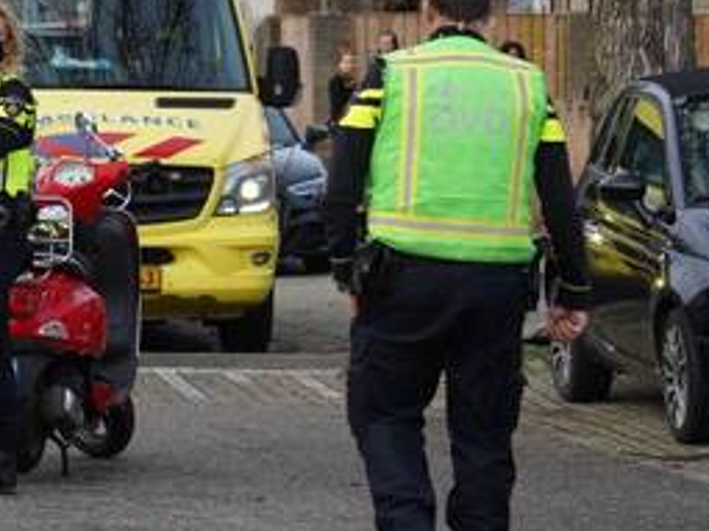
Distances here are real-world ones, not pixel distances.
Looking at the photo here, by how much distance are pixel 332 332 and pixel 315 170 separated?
5247 mm

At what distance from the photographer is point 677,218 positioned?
47.9 ft

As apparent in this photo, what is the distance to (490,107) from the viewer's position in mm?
8883

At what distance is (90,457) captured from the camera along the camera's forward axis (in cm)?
1347

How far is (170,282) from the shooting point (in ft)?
59.2

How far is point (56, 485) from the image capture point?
12559mm

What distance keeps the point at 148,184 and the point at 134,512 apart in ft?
21.2

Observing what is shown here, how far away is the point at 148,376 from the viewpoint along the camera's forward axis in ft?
56.2

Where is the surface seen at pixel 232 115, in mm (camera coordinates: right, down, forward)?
(-683, -840, 18405)

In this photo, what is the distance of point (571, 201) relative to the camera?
355 inches

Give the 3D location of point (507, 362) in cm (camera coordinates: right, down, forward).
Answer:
(41, 26, 890)

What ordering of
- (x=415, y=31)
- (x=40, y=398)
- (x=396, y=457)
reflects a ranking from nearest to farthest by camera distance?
(x=396, y=457), (x=40, y=398), (x=415, y=31)

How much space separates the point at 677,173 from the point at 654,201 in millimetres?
159

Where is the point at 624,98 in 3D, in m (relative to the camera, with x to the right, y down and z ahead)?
(1.31, -0.81, 16.12)

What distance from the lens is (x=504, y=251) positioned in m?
8.85

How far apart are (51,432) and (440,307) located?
4213mm

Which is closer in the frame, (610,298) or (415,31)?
(610,298)

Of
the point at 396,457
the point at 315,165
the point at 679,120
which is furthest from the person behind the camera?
the point at 315,165

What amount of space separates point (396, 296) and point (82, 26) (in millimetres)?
10061

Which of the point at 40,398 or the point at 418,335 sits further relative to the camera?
the point at 40,398

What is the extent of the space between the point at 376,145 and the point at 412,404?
2.32 ft

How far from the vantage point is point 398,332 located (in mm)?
8833

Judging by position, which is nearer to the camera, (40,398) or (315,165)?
(40,398)
